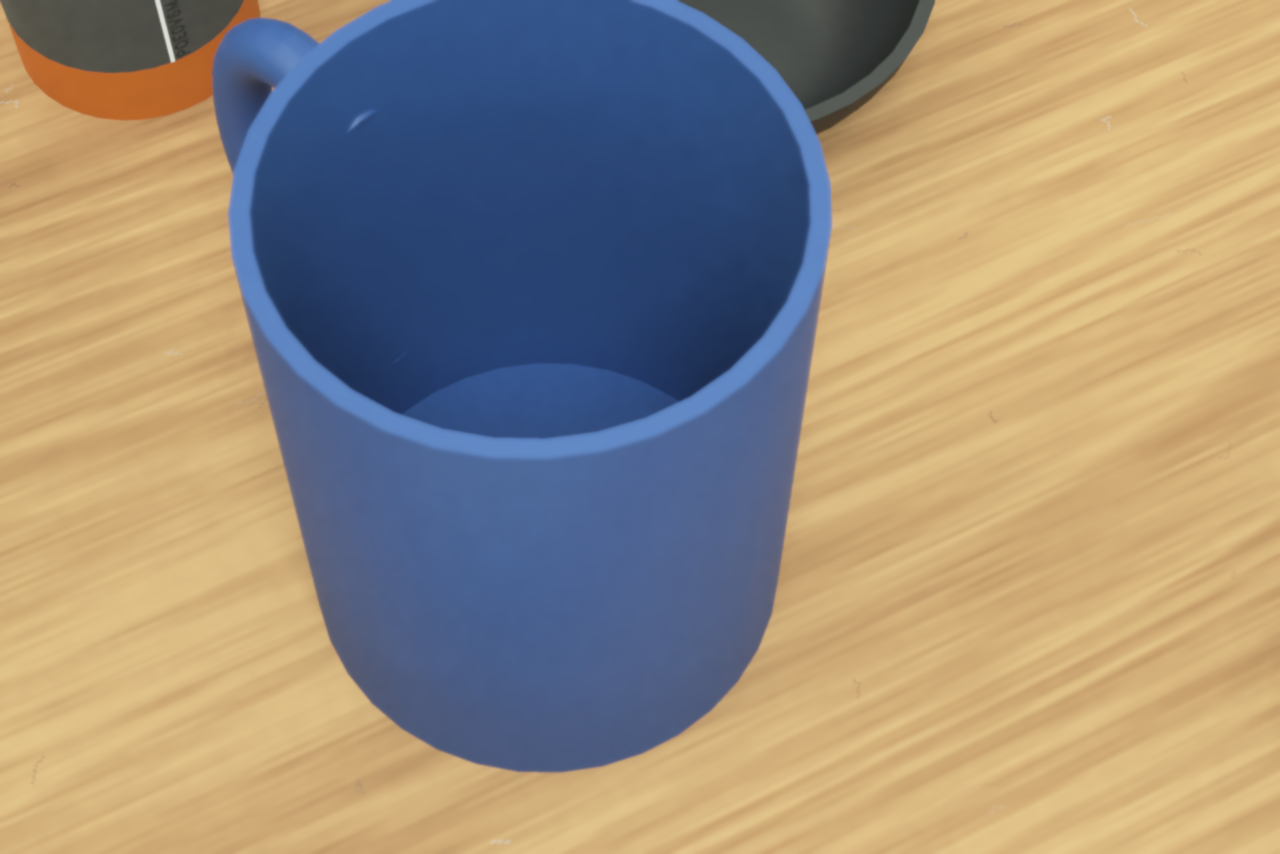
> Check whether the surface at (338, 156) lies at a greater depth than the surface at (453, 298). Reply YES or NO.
NO
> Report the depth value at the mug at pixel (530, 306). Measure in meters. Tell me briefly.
Estimated at 0.398 m.
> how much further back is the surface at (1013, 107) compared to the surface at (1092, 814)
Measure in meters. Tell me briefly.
Approximately 0.079 m.
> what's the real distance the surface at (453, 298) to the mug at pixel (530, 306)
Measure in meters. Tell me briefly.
roughly 0.016 m
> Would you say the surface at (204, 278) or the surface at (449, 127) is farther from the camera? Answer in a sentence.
The surface at (204, 278) is the farther one.
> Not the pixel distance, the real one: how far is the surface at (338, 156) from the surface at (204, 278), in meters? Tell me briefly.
Roughly 0.101 m in a straight line.
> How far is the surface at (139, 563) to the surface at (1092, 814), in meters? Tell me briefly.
~0.174 m
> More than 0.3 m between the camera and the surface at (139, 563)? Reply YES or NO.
YES
